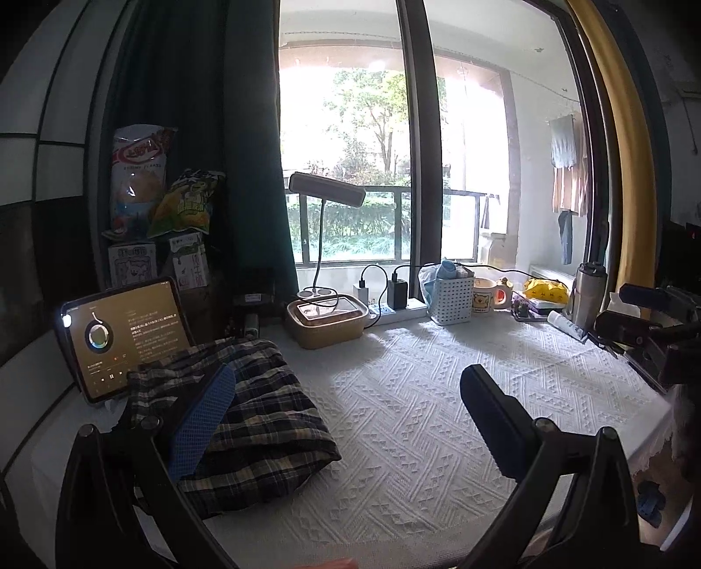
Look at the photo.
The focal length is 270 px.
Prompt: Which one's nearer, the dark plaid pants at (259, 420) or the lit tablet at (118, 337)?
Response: dark plaid pants

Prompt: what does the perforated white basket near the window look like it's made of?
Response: It looks like plastic.

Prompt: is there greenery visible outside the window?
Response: Yes, trees and bushes.

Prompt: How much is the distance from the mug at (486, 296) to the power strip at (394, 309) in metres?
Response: 0.240

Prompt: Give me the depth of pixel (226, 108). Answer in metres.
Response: 0.413

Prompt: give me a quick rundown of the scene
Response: A table with a white textured cover sits by a big window, with a folded dark plaid cloth and a lit tablet on the left. A desk lamp, a tan container, plugged-in chargers, a white basket and a mug are along the window side. Snack bags are stacked by the dark curtain, and black gripper jaws are in the foreground.

